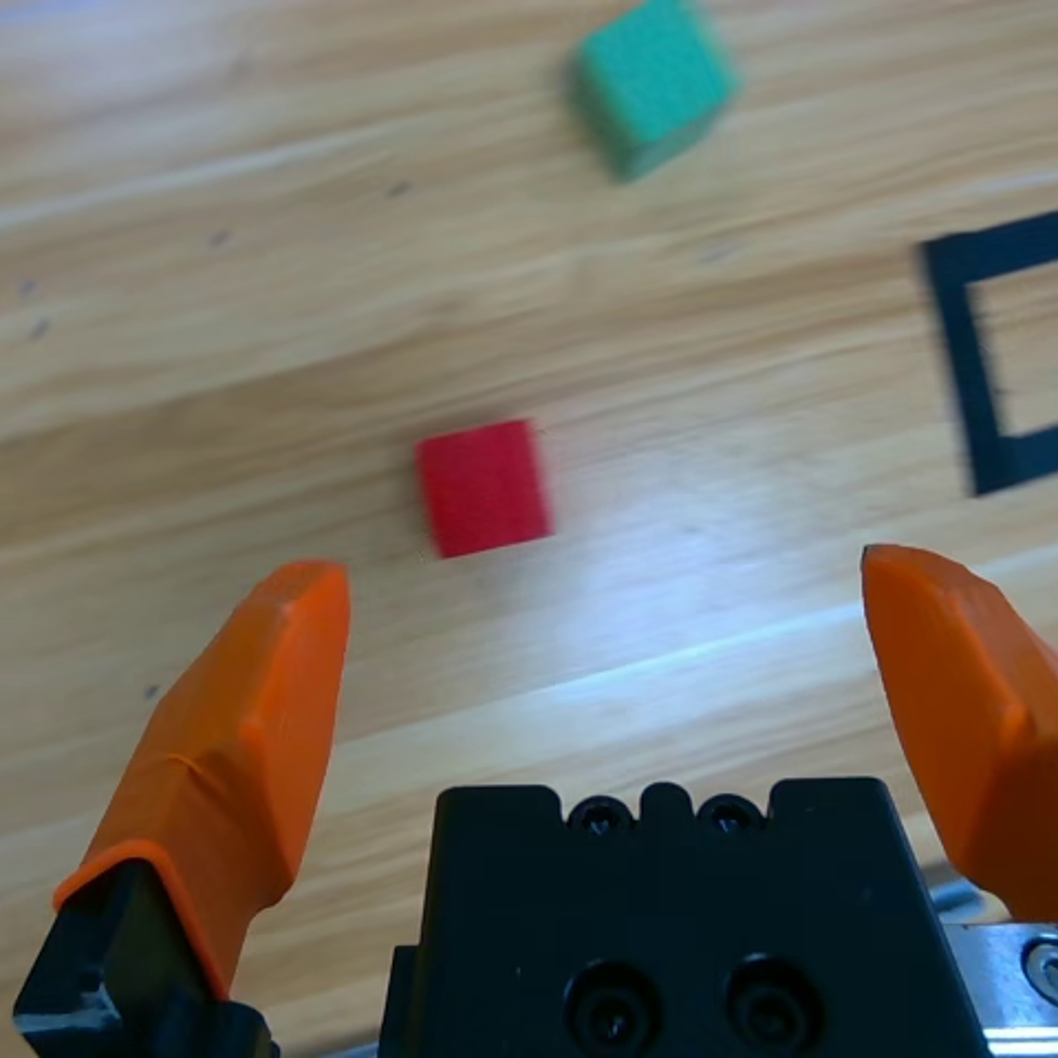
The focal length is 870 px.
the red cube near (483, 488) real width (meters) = 0.04
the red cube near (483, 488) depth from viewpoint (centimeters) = 28
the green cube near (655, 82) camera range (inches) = 11
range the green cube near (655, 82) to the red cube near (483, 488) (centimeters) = 14
